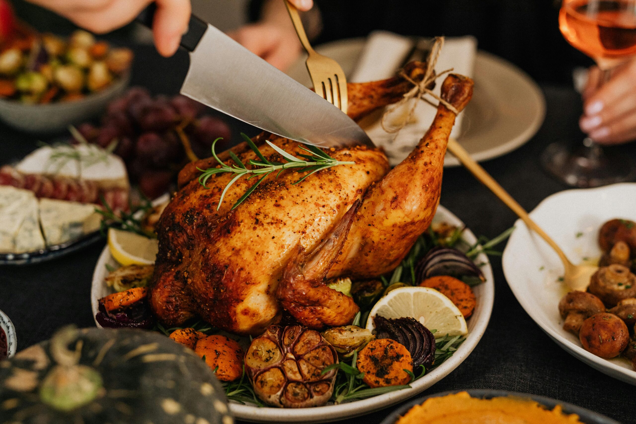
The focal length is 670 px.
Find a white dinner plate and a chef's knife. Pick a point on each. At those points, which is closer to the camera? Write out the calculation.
White dinner plate: pixel (487, 108), depth ≈ 70.1 cm
Chef's knife: pixel (258, 91), depth ≈ 45.3 cm
Comparison: 45.3 < 70.1
Closer: chef's knife
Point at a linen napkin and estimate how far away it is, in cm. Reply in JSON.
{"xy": [386, 66], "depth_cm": 72.4}
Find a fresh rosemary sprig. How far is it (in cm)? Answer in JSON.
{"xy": [268, 166], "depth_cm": 45.1}
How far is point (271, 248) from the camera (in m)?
0.431
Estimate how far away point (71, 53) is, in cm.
70.3
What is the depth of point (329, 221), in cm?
44.6
